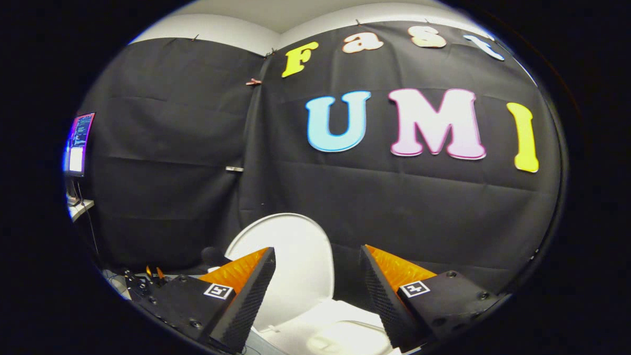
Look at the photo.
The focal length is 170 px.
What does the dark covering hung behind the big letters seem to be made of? It seems to be made of fabric.
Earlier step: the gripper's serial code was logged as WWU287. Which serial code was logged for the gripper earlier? The gripper's logged serial code was WWU287.
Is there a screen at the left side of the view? Yes, a lit screen is partly visible at the left.
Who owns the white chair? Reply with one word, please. Unknown
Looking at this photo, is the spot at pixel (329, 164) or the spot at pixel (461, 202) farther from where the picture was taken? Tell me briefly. The spot at pixel (329, 164) is further.
